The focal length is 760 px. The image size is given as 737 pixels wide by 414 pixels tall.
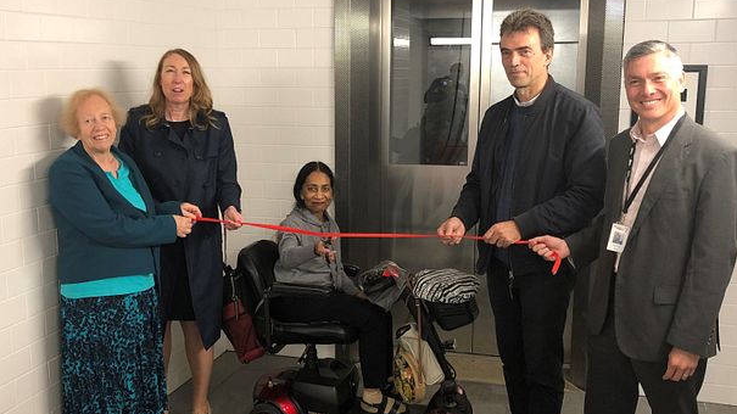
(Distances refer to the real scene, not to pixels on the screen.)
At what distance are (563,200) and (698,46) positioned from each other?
56.0 inches

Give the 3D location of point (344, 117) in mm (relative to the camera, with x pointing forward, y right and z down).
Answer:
(4181, -134, -495)

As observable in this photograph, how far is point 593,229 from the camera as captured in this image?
109 inches

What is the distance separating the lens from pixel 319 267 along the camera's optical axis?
3591 mm

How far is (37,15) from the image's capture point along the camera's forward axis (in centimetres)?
297

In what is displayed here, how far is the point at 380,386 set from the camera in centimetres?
346

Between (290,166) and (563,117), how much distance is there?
190 centimetres

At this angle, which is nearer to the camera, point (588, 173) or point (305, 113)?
point (588, 173)

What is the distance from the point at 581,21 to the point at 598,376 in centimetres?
214

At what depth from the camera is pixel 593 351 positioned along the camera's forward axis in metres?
2.59

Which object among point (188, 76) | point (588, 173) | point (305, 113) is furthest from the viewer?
point (305, 113)

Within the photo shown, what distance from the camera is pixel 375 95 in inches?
172

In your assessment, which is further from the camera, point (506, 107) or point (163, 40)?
point (163, 40)

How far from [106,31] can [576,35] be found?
2.38 metres

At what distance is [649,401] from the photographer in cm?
245

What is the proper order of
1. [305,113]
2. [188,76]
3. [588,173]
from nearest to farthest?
[588,173] → [188,76] → [305,113]

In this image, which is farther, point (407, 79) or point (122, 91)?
point (407, 79)

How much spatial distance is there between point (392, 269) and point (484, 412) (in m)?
0.94

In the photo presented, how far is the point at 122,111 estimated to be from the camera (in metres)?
3.23

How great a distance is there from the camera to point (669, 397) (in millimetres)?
2364

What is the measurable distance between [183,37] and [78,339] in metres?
1.79

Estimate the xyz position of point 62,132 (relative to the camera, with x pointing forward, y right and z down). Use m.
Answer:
(3.12, -1.26, -0.31)

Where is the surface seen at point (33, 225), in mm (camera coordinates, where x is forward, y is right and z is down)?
(2987, -1316, 74)
